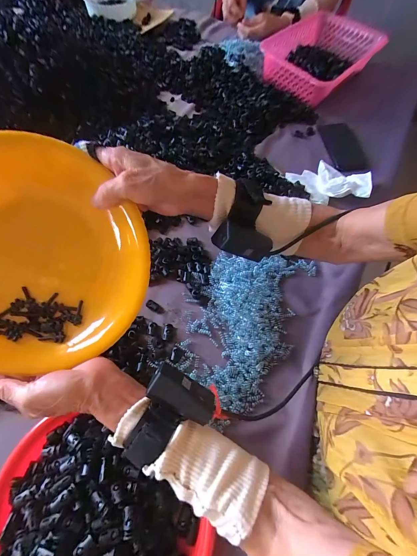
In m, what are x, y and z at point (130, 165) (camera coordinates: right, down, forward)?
(-0.077, -0.110, 0.250)

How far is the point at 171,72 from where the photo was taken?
67.0 centimetres

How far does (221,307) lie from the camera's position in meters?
0.413

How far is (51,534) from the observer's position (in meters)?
0.255

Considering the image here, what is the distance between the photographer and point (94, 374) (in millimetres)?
251

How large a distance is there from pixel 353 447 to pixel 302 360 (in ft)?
0.571

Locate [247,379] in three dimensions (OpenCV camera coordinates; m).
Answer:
(0.056, 0.149, 0.365)

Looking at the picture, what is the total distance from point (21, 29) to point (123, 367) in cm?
72.2

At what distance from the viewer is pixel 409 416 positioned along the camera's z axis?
195 mm

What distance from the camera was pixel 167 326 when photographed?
1.306ft

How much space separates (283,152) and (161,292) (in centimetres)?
43.6

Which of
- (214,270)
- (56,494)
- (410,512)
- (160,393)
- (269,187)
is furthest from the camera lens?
(269,187)

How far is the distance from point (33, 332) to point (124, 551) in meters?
0.258

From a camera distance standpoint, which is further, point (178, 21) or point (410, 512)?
point (178, 21)

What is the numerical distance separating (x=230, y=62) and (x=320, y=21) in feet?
1.141

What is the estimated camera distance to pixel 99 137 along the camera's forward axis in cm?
54.8

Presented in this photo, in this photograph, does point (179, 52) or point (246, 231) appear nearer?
point (246, 231)

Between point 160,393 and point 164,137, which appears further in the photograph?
point 164,137

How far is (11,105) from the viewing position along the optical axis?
505mm

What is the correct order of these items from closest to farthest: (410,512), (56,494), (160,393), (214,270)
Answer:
1. (410,512)
2. (160,393)
3. (56,494)
4. (214,270)

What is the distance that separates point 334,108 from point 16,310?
93.6cm

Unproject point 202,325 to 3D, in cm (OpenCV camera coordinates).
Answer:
(-1.1, 7.7, 40.2)

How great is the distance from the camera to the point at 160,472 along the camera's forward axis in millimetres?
222
